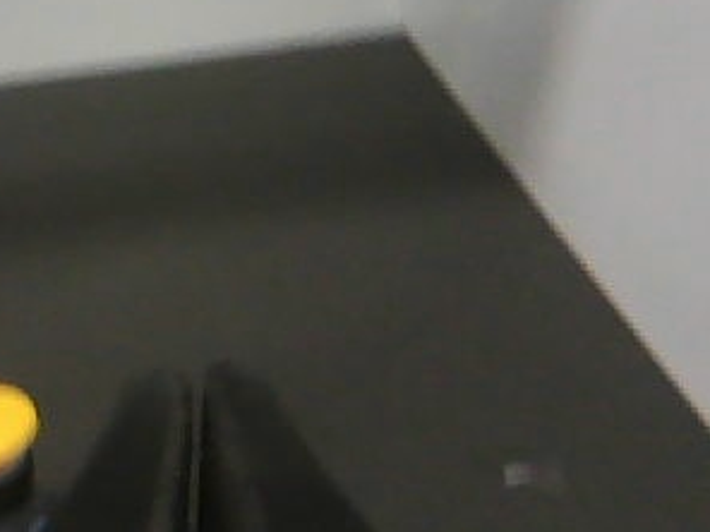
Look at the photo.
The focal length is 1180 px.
The range from the camera to the surface at (281, 75) is 0.888 m.
A straight line from the surface at (651, 454) to the surface at (284, 257) would be 0.227 m long.
The z-distance from the camera to the surface at (651, 454) is 0.493 m.
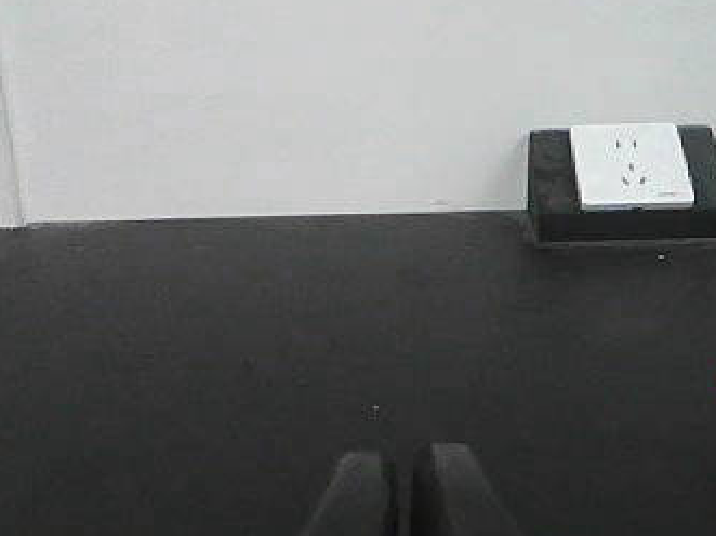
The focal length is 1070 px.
The range from the camera to the surface at (342, 104) is 0.862 m.
A straight line from the surface at (621, 320) to the surface at (470, 444) would be 0.180 m long.
The z-distance from the camera to the surface at (587, 444) is 0.514 m.
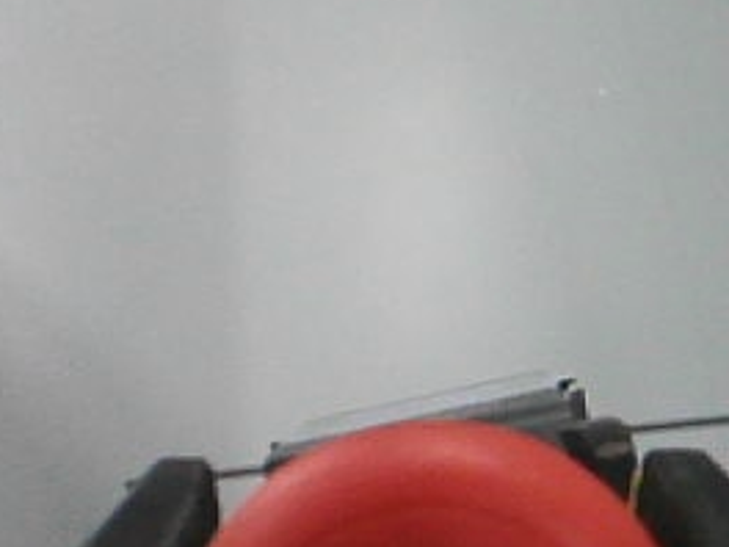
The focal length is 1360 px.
The range from the camera to the surface at (360, 407) is 1.396 m.
A straight line from the surface at (622, 139) to the surface at (56, 274) would be 0.669 m long.
The z-distance from the camera to the surface at (688, 89) is 1.656 m.
